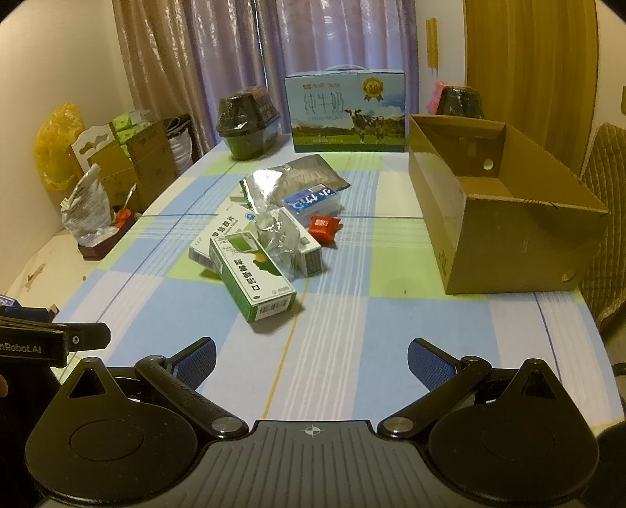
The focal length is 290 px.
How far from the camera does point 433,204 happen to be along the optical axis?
0.362m

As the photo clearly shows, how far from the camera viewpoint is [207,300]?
0.355 m

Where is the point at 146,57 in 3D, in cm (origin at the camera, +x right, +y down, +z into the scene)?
(-109.0, -140.6, 131.0)

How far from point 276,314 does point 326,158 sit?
0.456 meters

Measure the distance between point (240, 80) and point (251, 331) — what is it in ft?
5.280

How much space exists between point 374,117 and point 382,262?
410 mm

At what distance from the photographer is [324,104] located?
0.598m

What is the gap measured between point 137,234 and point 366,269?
450mm

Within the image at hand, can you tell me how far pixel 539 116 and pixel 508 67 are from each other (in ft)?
0.612

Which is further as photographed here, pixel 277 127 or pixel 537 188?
pixel 277 127

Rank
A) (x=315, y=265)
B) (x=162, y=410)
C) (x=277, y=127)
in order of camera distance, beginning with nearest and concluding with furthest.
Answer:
(x=162, y=410), (x=315, y=265), (x=277, y=127)

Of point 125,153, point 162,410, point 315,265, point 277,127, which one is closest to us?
point 162,410

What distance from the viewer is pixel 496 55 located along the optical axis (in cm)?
52.0

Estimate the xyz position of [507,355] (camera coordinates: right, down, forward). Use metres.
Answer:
(0.203, 0.089, 0.246)

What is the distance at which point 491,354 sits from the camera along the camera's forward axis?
0.826 ft

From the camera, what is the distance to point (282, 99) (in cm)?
142.9

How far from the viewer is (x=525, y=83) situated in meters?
0.544

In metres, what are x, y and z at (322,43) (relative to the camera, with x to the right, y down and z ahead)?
(0.056, -1.210, 1.220)

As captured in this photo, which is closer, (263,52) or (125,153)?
(125,153)

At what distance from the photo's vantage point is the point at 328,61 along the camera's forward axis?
4.203 feet

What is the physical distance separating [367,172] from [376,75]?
23.0 centimetres

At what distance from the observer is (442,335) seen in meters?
0.281

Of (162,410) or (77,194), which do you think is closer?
(162,410)
